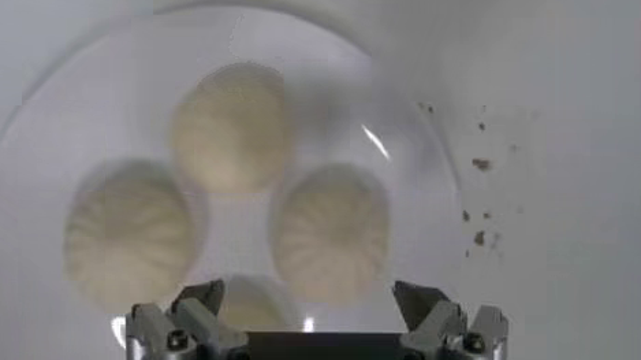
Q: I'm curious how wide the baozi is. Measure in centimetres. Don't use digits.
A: Eight centimetres
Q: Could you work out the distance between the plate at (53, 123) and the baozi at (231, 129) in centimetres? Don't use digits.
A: Eleven centimetres
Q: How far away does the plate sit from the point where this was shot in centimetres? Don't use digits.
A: Twenty-eight centimetres
